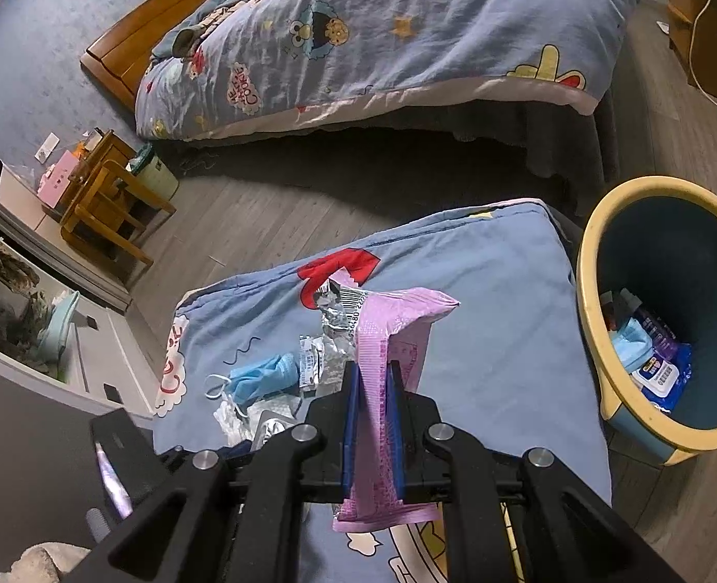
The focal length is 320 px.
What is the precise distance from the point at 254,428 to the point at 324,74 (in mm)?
577

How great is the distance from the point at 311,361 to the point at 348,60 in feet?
1.583

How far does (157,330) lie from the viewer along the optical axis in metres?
0.879

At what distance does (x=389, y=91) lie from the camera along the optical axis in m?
0.404

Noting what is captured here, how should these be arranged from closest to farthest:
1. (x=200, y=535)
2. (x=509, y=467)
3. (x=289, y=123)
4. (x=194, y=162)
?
(x=200, y=535)
(x=509, y=467)
(x=289, y=123)
(x=194, y=162)

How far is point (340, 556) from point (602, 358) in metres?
0.266

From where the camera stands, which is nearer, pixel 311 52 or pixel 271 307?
pixel 271 307

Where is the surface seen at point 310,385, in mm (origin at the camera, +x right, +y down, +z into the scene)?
(-45, 88, 289)

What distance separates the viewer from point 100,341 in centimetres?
71.0

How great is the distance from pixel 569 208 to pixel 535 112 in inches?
9.15

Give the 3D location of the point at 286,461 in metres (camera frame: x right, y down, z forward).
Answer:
(-0.018, 0.040, 0.067)

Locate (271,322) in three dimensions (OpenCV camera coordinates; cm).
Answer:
(-9.8, 3.4, 34.8)

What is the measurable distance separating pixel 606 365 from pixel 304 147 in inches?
39.21

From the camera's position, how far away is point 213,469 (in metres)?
0.062

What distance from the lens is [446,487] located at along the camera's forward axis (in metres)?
0.064

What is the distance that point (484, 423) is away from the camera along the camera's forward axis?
0.216 meters

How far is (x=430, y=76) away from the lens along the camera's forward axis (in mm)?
327

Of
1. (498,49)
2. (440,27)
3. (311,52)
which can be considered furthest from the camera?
(311,52)

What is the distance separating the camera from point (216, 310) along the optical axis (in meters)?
0.385

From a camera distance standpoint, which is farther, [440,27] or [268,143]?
[268,143]

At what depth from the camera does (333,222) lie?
734 mm

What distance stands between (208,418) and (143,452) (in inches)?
8.54

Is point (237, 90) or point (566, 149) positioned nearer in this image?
point (566, 149)
